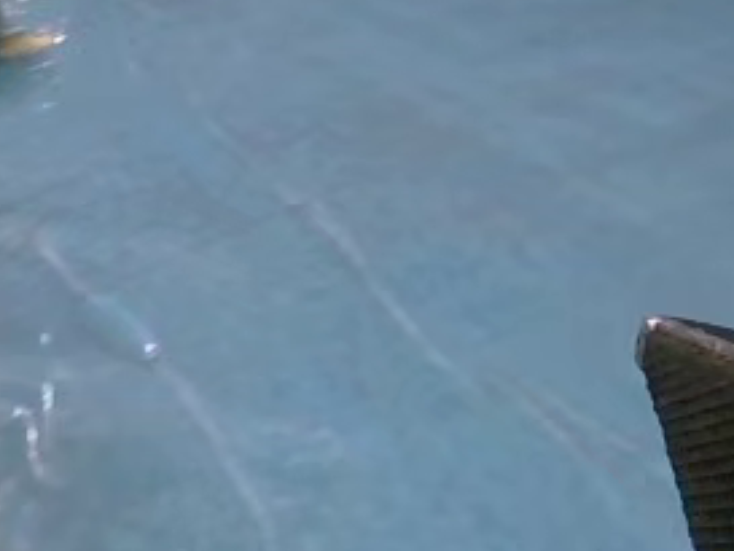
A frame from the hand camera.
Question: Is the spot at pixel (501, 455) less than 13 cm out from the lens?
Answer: Nope.

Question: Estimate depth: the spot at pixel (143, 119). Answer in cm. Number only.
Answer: 35.6

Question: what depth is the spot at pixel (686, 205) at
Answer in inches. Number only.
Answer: 11.7

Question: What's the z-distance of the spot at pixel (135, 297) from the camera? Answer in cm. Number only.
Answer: 27.5

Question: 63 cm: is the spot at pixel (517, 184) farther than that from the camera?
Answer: Nope.

